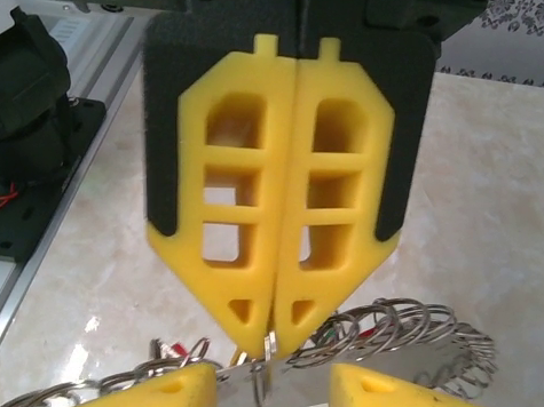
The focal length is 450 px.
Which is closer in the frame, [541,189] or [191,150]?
[191,150]

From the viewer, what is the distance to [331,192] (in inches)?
3.76

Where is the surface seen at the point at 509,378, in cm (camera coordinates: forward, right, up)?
(34.1, 18.3, -13.6)

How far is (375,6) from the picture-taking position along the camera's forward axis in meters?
0.08

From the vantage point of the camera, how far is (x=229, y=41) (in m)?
0.08

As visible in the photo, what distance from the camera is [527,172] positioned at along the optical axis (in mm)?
482

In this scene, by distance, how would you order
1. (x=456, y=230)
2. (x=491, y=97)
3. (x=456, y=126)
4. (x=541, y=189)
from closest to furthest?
1. (x=456, y=230)
2. (x=541, y=189)
3. (x=456, y=126)
4. (x=491, y=97)

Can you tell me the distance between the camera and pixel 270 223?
0.09 meters

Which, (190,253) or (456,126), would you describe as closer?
(190,253)

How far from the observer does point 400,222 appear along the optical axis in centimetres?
9.1

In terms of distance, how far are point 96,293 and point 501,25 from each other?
0.58 meters

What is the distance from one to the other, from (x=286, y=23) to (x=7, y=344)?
34.8cm

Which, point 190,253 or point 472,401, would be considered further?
point 472,401

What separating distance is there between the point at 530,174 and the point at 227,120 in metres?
0.49

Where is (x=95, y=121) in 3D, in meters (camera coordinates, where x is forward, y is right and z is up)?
(0.468, -0.183, 0.085)

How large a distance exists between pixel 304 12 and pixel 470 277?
373 mm

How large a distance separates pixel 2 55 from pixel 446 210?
39.6cm

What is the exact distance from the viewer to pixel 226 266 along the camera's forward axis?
0.09 meters

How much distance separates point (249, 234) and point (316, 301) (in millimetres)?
20

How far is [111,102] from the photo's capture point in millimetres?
500

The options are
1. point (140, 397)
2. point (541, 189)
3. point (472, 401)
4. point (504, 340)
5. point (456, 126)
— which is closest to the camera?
point (140, 397)

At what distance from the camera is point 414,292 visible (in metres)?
0.38

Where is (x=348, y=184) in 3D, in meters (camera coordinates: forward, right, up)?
(0.090, 0.015, 0.004)
